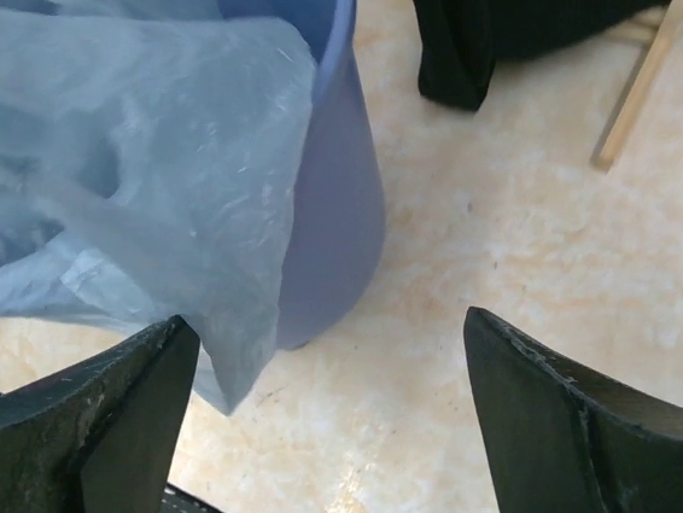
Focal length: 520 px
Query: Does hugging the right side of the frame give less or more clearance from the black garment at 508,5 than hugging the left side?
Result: less
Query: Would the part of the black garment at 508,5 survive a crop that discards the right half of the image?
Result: no
